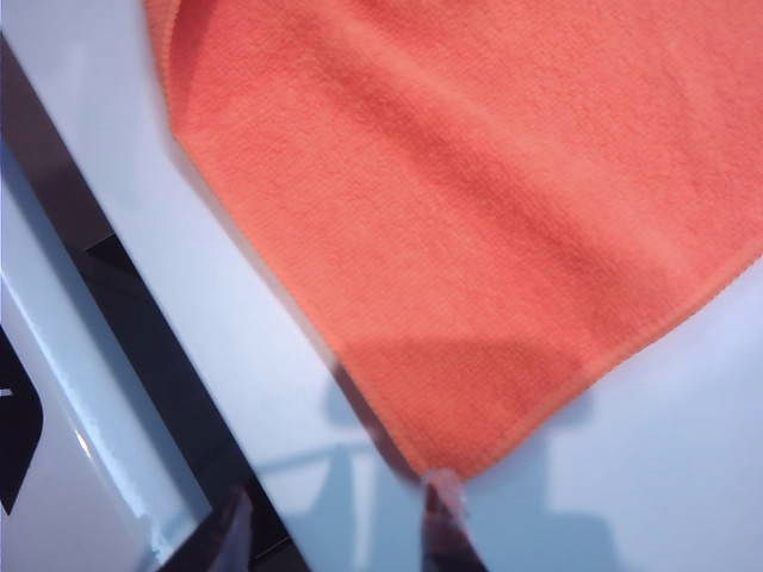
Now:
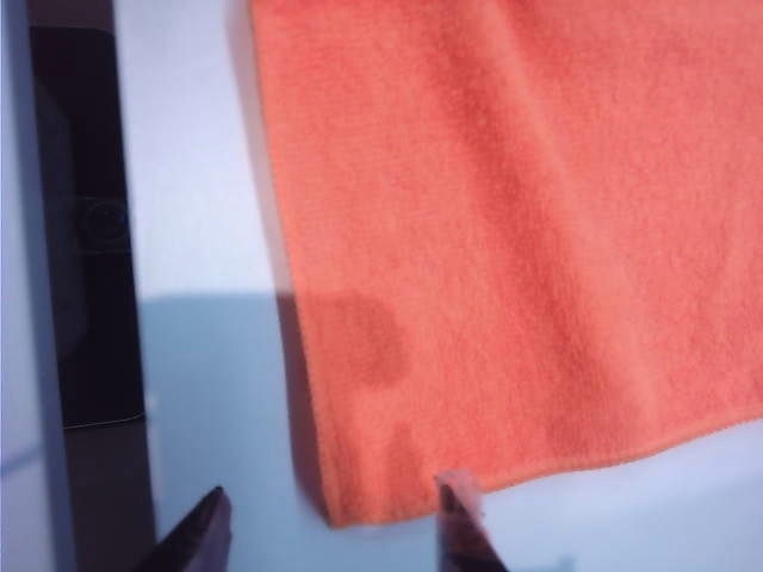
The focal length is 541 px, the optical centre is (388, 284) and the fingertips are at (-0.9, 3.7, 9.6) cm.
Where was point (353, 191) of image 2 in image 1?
[319, 222]
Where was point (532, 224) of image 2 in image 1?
[475, 167]
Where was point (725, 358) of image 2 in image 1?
[739, 182]
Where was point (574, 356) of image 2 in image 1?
[574, 255]
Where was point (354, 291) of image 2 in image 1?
[360, 298]
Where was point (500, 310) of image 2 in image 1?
[490, 251]
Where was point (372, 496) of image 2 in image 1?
[452, 453]
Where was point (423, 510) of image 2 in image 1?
[506, 447]
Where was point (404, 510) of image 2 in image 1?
[487, 453]
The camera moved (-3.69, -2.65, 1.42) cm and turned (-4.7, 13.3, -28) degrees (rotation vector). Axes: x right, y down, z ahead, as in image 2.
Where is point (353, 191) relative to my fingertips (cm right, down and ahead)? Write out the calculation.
Same point in image 1: (319, 222)
Lens distortion: small
With the camera's turn undone = (319, 222) rotated by (4.7, -13.3, 28) degrees = (240, 115)
Disparity in x = 240 − 353 = -113 px
Pixels from centre = 240 − 388 = -148 px
Depth = (focal length × move right − pixels from centre × move ahead) / disparity = (541 × (-3.69) − (-148) × 1.42) / (-113) = (-1996.29 − (-210.16)) / (-113) = -1786.13 / (-113) = 15.8 cm
Right of the camera = (x − centre x) × depth / focal length = (353 − 388) × 15.8 / 541 = -1.0 cm
Down from the camera = (y − centre y) × depth / focal length = (191 − 284) × 15.8 / 541 = -2.7 cm
Offset = (right, down, depth) − fingertips = (-1.0, -2.7, 15.8) − (-0.9, 3.7, 9.6) = (-0.1, -6.4, 6.2) cm
Between the fingers? no
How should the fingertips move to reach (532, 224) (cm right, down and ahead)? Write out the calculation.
Same point in image 1: (475, 167)
Lens distortion: small
With the camera's turn undone = (475, 167) rotated by (4.7, -13.3, 28) degrees = (409, 149)
Disparity in x = 409 − 532 = -123 px
Pixels from centre = 409 − 388 = 21 px
Depth = (focal length × move right − pixels from centre × move ahead) / disparity = (541 × (-3.69) − 21 × 1.42) / (-123) = (-1996.29 − 29.82) / (-123) = -2026.11 / (-123) = 16.5 cm
Right of the camera = (x − centre x) × depth / focal length = (532 − 388) × 16.5 / 541 = 4.4 cm
Down from the camera = (y − centre y) × depth / focal length = (224 − 284) × 16.5 / 541 = -1.8 cm
Offset = (right, down, depth) − fingertips = (4.4, -1.8, 16.5) − (-0.9, 3.7, 9.6) = (5.3, -5.5, 6.9) cm
Between the fingers? no
